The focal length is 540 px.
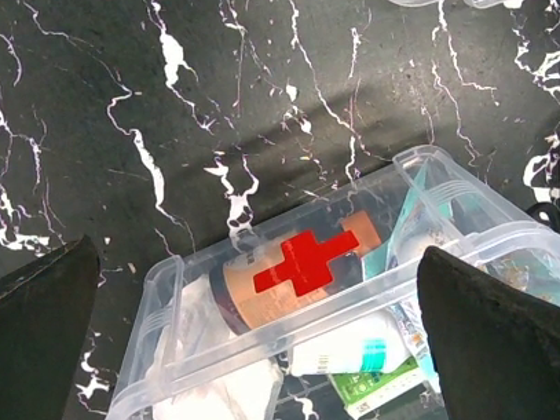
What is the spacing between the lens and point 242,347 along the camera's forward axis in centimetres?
22.5

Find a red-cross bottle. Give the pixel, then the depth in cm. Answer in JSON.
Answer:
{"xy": [292, 262], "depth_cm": 28.2}

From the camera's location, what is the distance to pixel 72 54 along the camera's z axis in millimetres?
280

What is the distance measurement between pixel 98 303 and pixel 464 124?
0.832 ft

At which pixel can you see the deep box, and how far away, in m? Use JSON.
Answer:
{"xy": [163, 288], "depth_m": 0.308}

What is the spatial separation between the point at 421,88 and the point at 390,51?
1.16 inches

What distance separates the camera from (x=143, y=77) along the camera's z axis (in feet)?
0.95

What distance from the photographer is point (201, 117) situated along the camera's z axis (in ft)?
0.99

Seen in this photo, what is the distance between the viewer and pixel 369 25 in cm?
29.1

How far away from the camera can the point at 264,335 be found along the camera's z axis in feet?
0.74

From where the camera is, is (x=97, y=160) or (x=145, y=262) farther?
(x=145, y=262)

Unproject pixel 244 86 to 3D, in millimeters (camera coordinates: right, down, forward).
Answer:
(-20, -69, 297)

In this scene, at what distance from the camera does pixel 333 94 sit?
12.01 inches

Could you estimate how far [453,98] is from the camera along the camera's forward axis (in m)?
0.31

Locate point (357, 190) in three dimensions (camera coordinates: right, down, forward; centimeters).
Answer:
(4.7, -1.2, 33.1)

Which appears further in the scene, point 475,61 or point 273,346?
point 475,61

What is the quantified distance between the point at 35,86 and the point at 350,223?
0.19 metres

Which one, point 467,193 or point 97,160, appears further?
point 97,160

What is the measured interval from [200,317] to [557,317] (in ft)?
0.67
